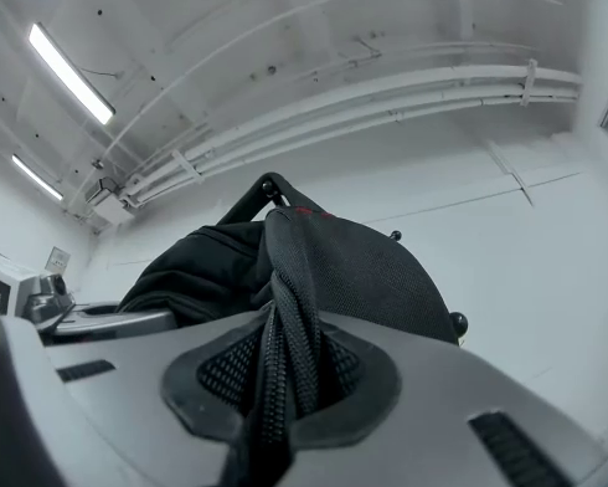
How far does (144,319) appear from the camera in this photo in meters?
0.112

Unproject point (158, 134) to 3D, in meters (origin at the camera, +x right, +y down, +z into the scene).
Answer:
(-1.955, -1.421, 1.826)

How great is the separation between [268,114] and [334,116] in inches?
17.45

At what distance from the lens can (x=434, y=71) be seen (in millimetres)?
738

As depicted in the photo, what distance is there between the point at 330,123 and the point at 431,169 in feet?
2.647

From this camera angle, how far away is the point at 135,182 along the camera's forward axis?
175.6 cm

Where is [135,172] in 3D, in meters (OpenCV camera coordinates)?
(-2.227, -0.894, 1.812)

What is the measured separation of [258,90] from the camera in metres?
1.635

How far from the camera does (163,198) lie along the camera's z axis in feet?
7.967

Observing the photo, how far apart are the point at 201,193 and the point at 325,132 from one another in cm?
166.5

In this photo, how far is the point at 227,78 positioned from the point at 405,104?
1.792 m

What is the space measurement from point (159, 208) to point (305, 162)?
232.1cm

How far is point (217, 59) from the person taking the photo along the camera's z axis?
1.239 m

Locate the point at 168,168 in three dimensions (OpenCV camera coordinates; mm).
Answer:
(-1250, -669, 1381)

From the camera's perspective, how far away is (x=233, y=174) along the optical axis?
77.32 inches

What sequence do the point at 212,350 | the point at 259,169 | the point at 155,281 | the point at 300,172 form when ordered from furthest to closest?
the point at 259,169, the point at 300,172, the point at 155,281, the point at 212,350

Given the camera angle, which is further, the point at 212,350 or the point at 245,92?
the point at 245,92

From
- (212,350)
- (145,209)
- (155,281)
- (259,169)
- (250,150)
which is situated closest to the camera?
(212,350)

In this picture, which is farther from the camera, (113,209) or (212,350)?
(113,209)

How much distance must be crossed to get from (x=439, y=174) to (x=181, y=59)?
2602 mm

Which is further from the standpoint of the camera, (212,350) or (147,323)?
(147,323)

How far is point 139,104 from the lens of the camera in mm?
1387

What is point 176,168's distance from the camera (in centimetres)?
145.6
